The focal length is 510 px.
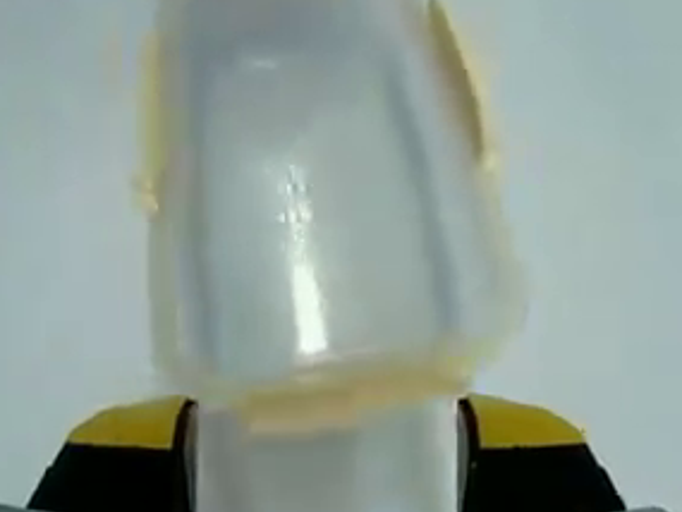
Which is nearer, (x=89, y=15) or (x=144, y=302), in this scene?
(x=144, y=302)

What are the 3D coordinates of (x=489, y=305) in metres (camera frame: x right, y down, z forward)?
(0.064, 0.023, 0.215)

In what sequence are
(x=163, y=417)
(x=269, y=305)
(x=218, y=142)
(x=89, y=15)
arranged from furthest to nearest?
1. (x=89, y=15)
2. (x=218, y=142)
3. (x=269, y=305)
4. (x=163, y=417)

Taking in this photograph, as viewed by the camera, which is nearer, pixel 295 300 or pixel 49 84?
pixel 295 300

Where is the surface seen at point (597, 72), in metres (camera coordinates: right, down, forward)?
(0.157, -0.104, 0.264)

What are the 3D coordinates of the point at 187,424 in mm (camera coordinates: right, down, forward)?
(-31, 36, 97)

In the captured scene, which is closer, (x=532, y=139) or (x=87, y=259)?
(x=87, y=259)

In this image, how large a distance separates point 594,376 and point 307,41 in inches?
8.81

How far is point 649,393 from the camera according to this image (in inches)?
8.15

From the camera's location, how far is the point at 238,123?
233 mm

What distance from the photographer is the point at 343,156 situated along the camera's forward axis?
0.232 m

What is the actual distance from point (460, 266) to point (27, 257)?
20.1 centimetres

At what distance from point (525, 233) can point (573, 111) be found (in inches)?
3.30

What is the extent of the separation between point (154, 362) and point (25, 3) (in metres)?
0.252

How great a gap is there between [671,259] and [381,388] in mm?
167

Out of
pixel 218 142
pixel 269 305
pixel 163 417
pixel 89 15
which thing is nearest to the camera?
pixel 163 417

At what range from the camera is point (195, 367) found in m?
0.201

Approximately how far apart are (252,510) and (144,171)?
16.2cm

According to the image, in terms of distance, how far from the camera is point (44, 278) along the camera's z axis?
208 mm

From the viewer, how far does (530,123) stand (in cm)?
24.9

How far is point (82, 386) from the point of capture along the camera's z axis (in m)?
0.196

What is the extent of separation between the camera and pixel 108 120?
234 millimetres

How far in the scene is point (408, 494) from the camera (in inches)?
7.56
